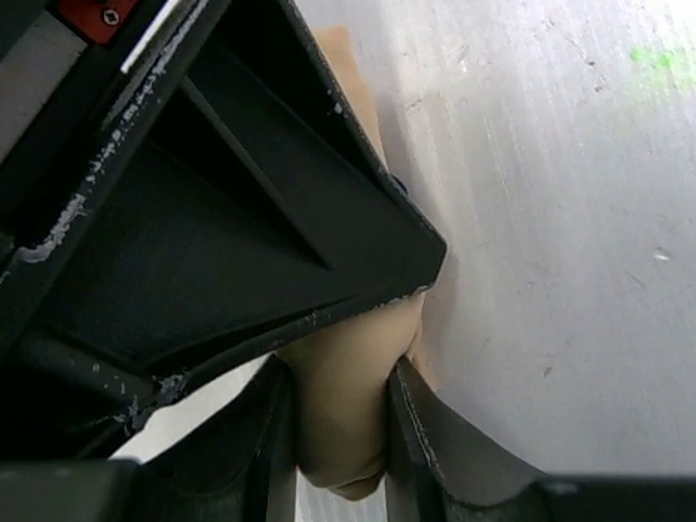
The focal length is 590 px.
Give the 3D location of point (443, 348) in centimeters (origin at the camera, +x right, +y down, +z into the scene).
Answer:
(2.4, 2.2, 14.6)

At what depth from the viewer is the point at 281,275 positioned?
0.101 metres

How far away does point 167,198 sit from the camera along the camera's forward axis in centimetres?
8.6

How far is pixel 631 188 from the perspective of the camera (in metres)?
0.124

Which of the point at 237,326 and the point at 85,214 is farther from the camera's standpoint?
the point at 237,326

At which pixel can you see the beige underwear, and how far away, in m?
(336, 445), 0.120 m

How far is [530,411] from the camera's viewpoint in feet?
0.447

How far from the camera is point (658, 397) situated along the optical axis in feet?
0.401

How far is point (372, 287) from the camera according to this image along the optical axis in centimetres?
11.7

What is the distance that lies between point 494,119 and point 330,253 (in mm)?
58

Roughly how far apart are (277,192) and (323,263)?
19 millimetres

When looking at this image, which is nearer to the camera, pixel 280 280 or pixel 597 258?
pixel 280 280

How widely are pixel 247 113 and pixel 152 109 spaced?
0.026 meters

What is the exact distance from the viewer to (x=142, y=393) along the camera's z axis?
74 mm

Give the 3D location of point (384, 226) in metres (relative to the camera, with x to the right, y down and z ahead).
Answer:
(0.007, -0.007, 0.120)

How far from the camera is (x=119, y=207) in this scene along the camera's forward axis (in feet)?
0.265

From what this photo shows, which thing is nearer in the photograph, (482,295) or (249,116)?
(249,116)

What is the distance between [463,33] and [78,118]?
99mm
